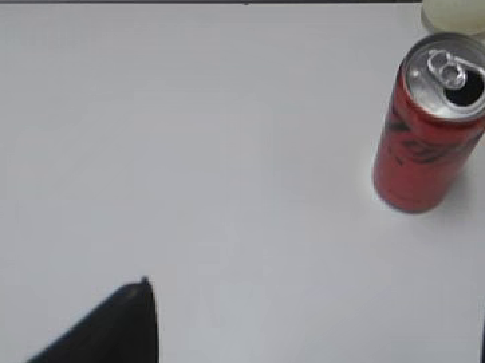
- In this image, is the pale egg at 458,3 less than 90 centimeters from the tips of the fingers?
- yes
